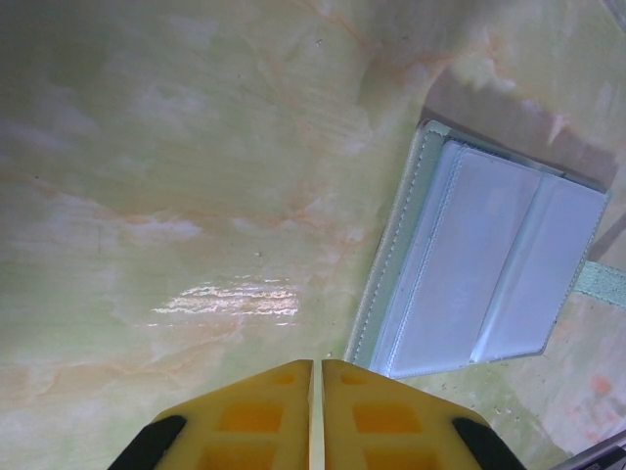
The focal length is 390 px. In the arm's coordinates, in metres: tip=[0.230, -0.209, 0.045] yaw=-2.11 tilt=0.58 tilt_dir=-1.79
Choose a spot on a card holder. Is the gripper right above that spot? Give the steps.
Card holder: pixel (489, 264)
Where the gripper would land: (261, 297)
Offset right in the picture ≈ 0.102 m
Offset up in the picture ≈ -0.007 m, after correcting for the viewing angle (in raw pixels, the point is above the landing spot)
Picture right, in the arm's axes = (cos(yaw), sin(yaw)) = (cos(-2.11), sin(-2.11)) = (-0.513, -0.858)
Picture up, in the arm's axes = (-sin(yaw), cos(yaw)) = (0.858, -0.513)
Move = offset right × picture right + offset up × picture up = 0.102 × (-0.513, -0.858) + (-0.007) × (0.858, -0.513) = (-0.058, -0.084) m
Target = tip + move = (0.230, -0.209) + (-0.058, -0.084) = (0.172, -0.293) m
Distance to move = √((-0.058)² + (-0.084)²) = 0.102 m
Lined up (within 0.02 m)? 0.102 ≥ 0.02, so no
